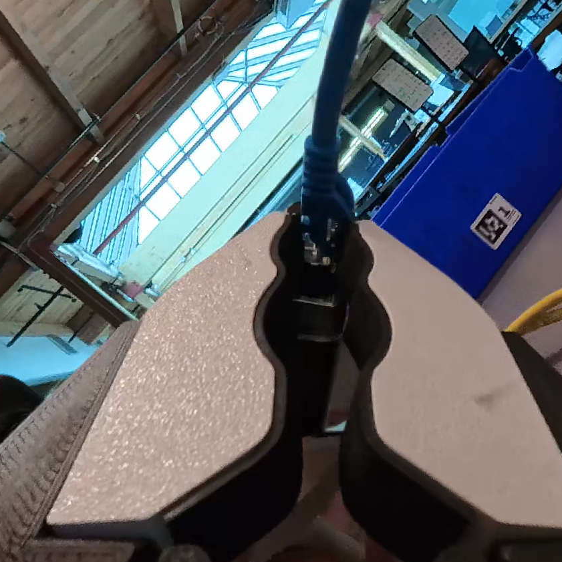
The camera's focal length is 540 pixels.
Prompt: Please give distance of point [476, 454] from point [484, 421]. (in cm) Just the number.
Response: 0.6

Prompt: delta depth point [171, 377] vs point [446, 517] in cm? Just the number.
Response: 2.1

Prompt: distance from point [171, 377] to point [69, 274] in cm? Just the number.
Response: 544.3

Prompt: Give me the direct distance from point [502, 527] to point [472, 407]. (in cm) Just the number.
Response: 1.8

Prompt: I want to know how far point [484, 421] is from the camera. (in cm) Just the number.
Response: 7.5

